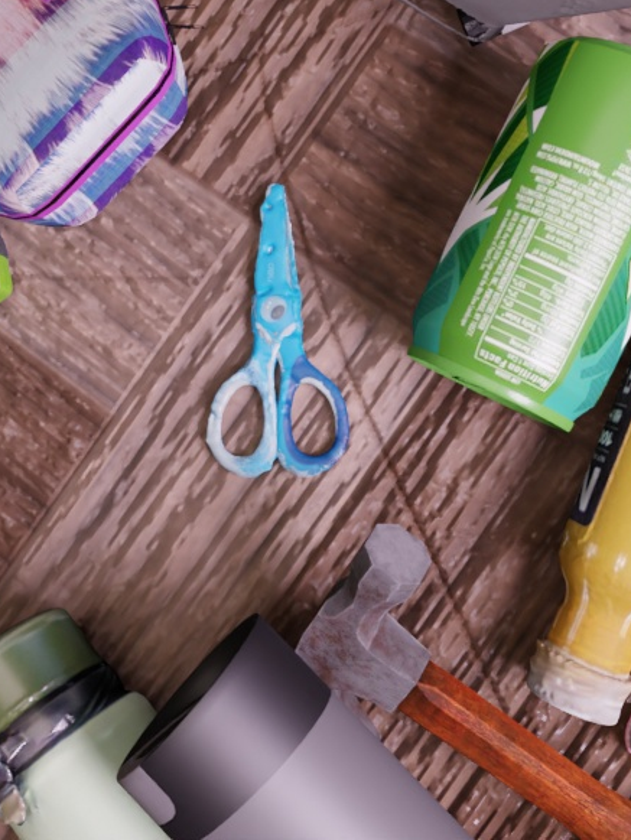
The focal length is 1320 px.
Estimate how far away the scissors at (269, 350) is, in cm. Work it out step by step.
Edge pixels: (284, 188), (216, 461)
Real size across the line of sight ≈ 12.8 cm
Apparent size = √((284 − 216)² + (461 − 188)²) = 281 px
Distance from the camera = focal length × real size ÷ apparent size = 1320 × 12.8 ÷ 281 = 60.1 cm
